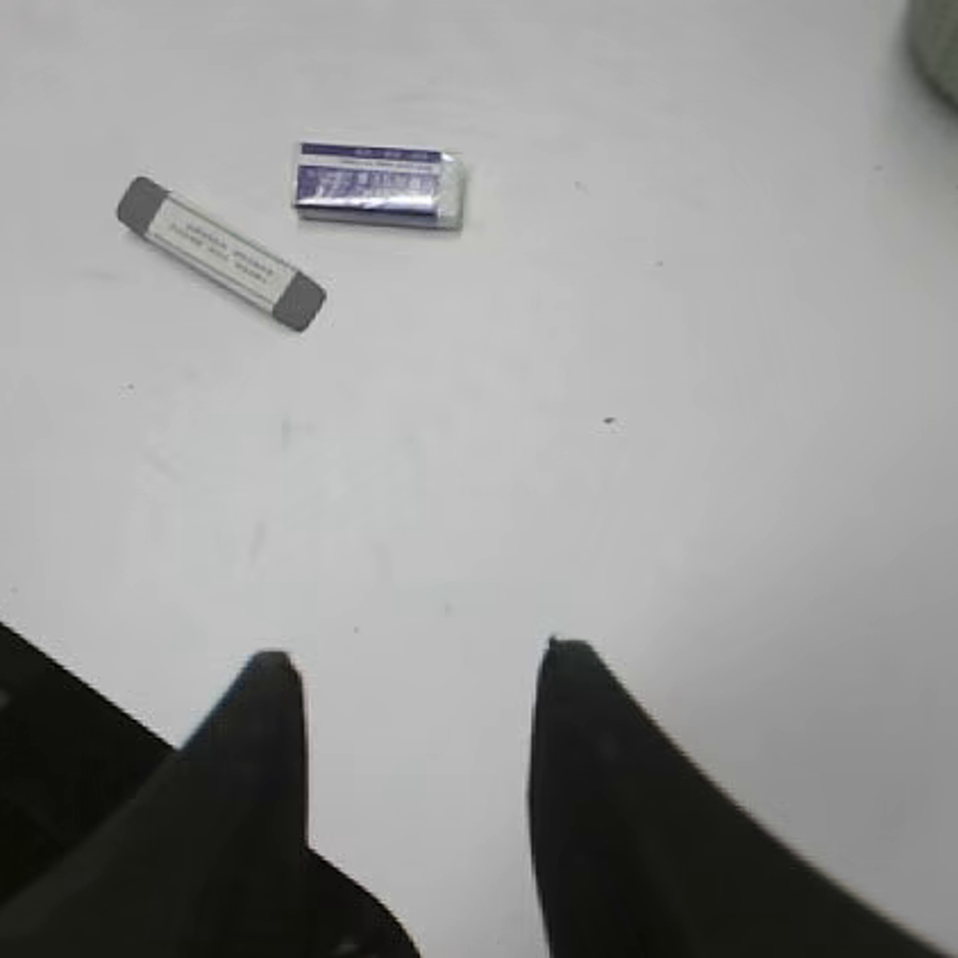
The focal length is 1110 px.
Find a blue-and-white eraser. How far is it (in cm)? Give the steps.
Location: (405, 187)
Opposite edges: (297, 180), (462, 191)
Size in pixels = sqrt((462 - 297)**2 + (191 - 180)**2) = 165 px
Actual size ~ 4.8 cm
Distance = focal length * actual size / size in pixels = 1110 * 4.8 / 165 = 32.3 cm
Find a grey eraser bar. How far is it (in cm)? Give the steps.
Location: (196, 239)
Opposite edges: (126, 195), (316, 311)
Size in pixels = sqrt((316 - 126)**2 + (311 - 195)**2) = 223 px
Actual size ~ 6.5 cm
Distance = focal length * actual size / size in pixels = 1110 * 6.5 / 223 = 32.4 cm
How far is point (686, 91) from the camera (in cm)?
32.7
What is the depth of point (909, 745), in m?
0.305
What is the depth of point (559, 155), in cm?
32.8
